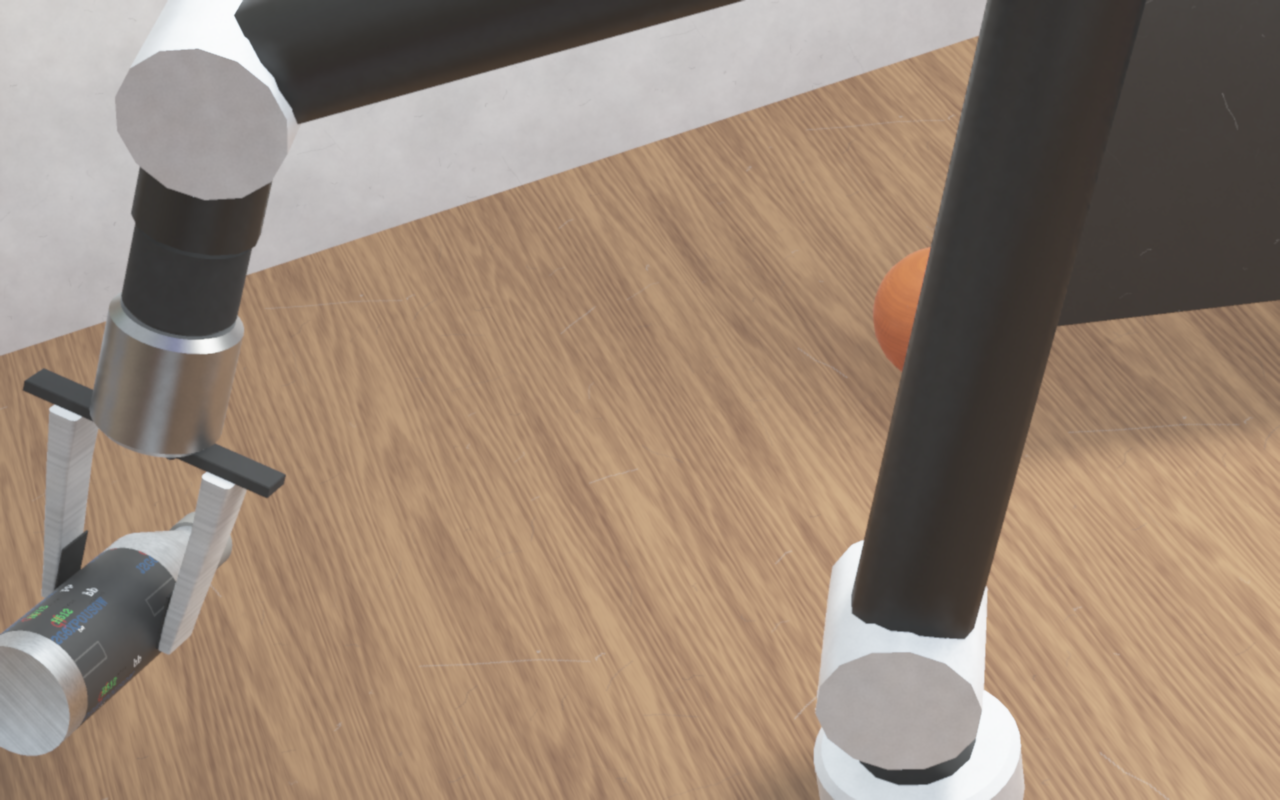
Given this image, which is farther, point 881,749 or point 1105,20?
point 881,749

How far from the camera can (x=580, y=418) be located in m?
1.462

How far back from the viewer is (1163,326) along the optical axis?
1.442m

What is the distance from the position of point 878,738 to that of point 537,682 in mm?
237

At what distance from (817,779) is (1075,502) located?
0.250 metres

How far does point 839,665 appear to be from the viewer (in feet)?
3.570

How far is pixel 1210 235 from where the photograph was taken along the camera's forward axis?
4.105 ft

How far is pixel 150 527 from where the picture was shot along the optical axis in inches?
56.91

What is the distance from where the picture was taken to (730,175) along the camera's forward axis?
5.393 ft

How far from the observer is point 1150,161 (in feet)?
4.023

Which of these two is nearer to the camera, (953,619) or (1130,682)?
(953,619)

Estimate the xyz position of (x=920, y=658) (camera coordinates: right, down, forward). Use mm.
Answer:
(119, 110, 1079)

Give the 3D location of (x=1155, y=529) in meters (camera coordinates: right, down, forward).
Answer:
(0.265, 0.067, 1.307)

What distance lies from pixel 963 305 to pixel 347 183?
3.238ft

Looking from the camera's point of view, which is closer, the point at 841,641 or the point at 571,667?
the point at 841,641

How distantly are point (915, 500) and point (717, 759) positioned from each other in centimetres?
23.6

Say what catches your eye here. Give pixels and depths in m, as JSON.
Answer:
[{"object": "bottle", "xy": [87, 638], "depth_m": 1.123}]

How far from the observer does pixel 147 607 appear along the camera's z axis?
1.162 meters
